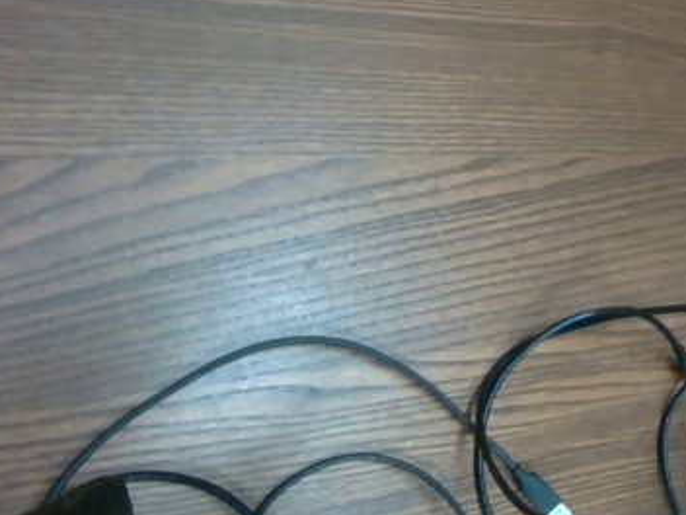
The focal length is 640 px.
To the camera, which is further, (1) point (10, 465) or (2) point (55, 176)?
(2) point (55, 176)

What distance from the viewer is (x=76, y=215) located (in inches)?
13.25

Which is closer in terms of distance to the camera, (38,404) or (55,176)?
(38,404)

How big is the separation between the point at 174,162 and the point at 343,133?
0.095 metres

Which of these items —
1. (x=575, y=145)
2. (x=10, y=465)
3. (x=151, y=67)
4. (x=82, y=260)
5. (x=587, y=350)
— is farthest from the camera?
(x=575, y=145)

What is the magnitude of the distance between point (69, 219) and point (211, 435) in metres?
0.126

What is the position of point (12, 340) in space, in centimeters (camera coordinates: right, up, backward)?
(-14.9, -3.9, -31.8)

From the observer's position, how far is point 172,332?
33.5cm

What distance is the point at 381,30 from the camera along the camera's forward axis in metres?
0.403

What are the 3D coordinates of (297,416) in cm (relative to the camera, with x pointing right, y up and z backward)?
(-2.3, -8.5, -34.2)

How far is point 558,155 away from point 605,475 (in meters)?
0.215

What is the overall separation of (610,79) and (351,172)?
0.713 ft

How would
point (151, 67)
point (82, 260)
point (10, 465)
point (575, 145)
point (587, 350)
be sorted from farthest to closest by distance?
1. point (575, 145)
2. point (587, 350)
3. point (151, 67)
4. point (82, 260)
5. point (10, 465)

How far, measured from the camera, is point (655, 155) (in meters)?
0.444

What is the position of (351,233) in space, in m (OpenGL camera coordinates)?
(0.007, 0.014, -0.370)

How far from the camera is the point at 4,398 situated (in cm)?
31.2

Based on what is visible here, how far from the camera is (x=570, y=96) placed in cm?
43.3

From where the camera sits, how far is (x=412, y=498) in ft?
1.139

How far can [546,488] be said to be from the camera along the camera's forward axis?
0.358 metres

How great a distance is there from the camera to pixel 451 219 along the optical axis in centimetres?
38.9

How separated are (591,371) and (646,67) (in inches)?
9.40

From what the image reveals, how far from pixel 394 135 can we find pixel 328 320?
4.76 inches

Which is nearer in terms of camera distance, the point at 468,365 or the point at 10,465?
the point at 10,465
